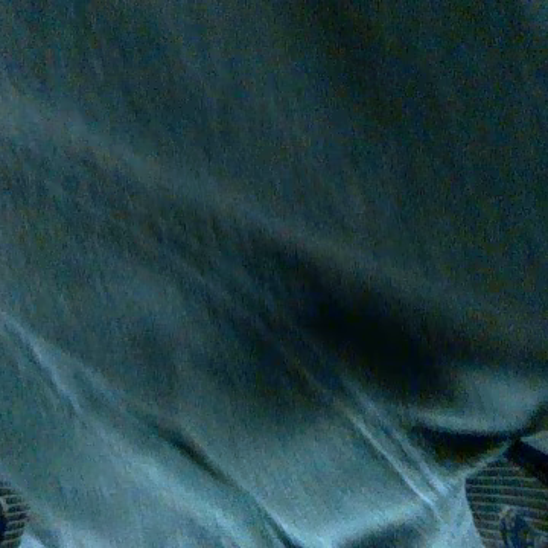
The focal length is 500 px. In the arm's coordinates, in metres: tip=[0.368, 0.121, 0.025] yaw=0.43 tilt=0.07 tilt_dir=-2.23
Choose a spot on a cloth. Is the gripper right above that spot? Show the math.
Cloth: at (321, 236)
Spot straight below the gripper: (254, 411)
Offset right in the image ≈ 0.012 m
Offset up in the image ≈ 0.038 m
Image right, in the arm's axes = (cos(yaw), sin(yaw)) = (cos(0.43), sin(0.43)) = (0.909, 0.417)
Image up, in the arm's axes = (-sin(yaw), cos(yaw)) = (-0.417, 0.909)
Move = offset right · image right + offset up · image up = 0.012 · (0.909, 0.417) + 0.038 · (-0.417, 0.909) = (-0.005, 0.040) m
New position = tip + move = (0.368, 0.121) + (-0.005, 0.040) = (0.363, 0.161) m
Length of the move = √((-0.005)² + 0.040²) = 0.040 m
Lined up (within 0.02 m)? 0.040 ≥ 0.02, so no
